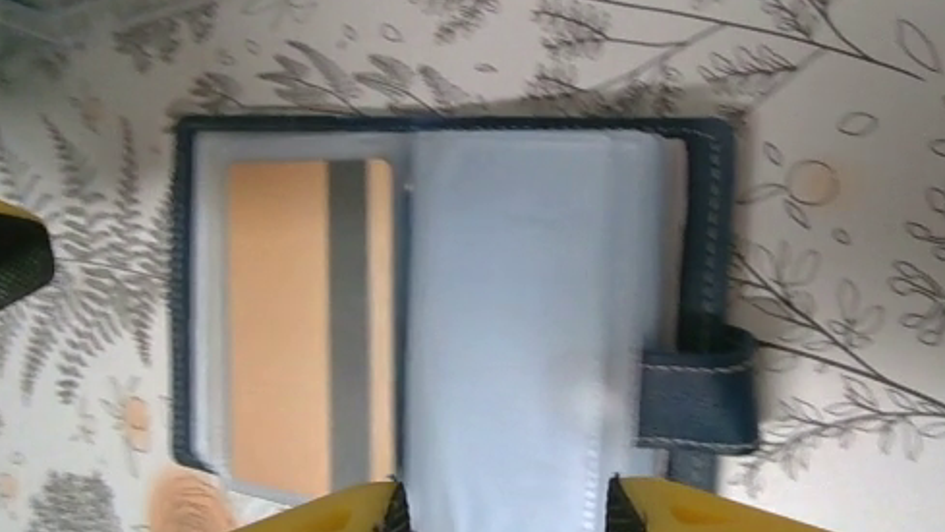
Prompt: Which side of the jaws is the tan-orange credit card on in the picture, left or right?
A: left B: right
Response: A: left

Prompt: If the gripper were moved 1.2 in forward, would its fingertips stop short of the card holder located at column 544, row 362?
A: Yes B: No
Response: A: Yes

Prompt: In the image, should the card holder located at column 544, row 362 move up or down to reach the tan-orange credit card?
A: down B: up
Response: B: up

